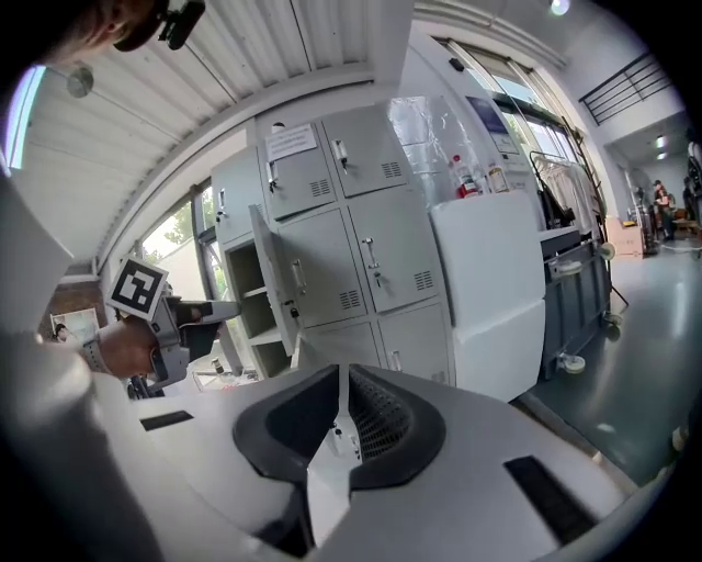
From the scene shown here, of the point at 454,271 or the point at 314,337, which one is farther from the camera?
the point at 314,337

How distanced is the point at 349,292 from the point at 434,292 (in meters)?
0.329

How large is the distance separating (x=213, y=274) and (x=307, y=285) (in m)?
1.509

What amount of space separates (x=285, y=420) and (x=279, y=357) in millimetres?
936

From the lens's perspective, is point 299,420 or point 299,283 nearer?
point 299,420

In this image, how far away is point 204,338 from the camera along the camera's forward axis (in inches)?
8.33

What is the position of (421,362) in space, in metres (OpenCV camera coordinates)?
(0.299, 0.339, 0.623)

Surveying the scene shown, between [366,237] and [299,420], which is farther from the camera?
[366,237]

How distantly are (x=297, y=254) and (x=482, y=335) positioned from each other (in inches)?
30.85

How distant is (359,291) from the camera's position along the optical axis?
24.28 inches

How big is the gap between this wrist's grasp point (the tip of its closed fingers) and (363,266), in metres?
0.517

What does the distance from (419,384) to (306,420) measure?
0.202 ft

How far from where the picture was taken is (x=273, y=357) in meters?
0.792

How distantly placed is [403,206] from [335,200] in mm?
258

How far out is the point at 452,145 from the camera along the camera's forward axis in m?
0.592

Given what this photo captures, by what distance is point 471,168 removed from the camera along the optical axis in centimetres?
55.3

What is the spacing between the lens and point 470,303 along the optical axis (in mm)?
547

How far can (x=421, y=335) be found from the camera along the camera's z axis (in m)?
0.614

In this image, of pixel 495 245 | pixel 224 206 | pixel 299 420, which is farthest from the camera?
pixel 224 206

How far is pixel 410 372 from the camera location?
629mm

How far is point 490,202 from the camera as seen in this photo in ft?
1.610

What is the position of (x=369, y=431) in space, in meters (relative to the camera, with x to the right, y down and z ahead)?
(0.011, 0.089, 0.078)

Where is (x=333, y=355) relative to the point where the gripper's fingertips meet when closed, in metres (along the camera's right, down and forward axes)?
(-0.059, 0.247, 0.538)

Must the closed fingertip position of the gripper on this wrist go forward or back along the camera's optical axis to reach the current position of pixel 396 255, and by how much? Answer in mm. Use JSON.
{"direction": "forward", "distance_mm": 487}

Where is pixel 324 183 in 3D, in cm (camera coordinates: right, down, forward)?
(-10.1, -38.0, 58.6)

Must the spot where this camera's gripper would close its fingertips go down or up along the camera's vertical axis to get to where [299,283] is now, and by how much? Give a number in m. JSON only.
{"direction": "up", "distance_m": 0.045}

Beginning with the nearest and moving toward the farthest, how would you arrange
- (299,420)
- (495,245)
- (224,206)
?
1. (299,420)
2. (495,245)
3. (224,206)
